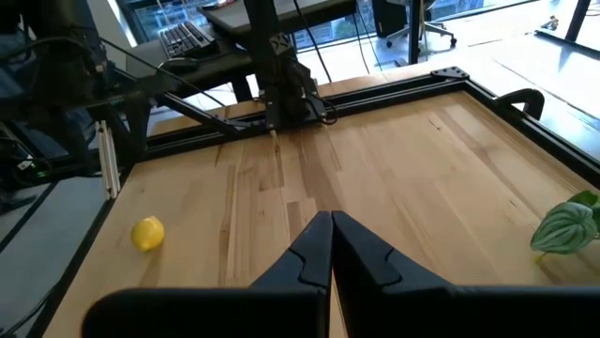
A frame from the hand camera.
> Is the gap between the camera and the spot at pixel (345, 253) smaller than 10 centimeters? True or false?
true
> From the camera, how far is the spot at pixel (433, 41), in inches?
That's 128.3 inches.
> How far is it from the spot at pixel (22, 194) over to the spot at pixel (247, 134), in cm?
~254.5 centimeters
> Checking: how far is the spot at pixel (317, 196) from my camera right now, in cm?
It's 47.2 centimeters away.
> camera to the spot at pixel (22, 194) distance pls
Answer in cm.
Roughly 221.9 centimeters.
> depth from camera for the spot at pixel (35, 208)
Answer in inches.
Roughly 79.9 inches from the viewpoint.
